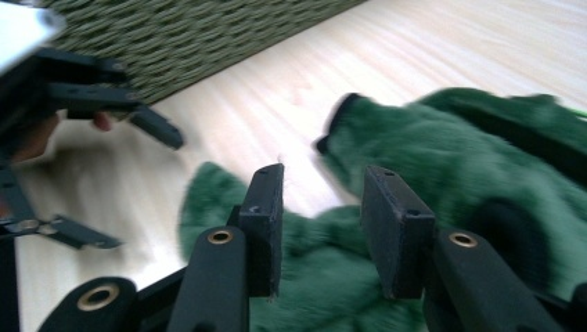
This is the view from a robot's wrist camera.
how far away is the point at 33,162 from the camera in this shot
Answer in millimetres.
267 mm.
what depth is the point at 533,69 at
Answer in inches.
9.9 in.
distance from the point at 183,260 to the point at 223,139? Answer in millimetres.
102 mm.
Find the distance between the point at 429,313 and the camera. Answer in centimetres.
7.0 cm.
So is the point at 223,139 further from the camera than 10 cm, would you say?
Yes.
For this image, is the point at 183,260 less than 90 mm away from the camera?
No.
